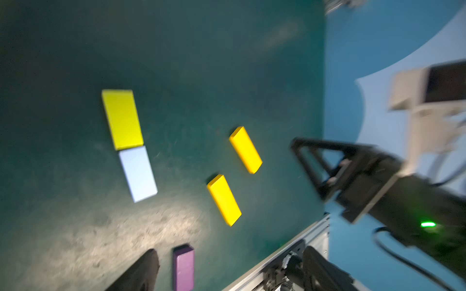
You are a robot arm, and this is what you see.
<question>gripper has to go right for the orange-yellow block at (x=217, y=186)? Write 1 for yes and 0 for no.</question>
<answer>0</answer>
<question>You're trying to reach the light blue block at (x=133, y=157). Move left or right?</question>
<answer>left</answer>
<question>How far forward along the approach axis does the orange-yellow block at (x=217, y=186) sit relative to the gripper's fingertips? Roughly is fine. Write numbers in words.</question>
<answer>sixteen centimetres</answer>
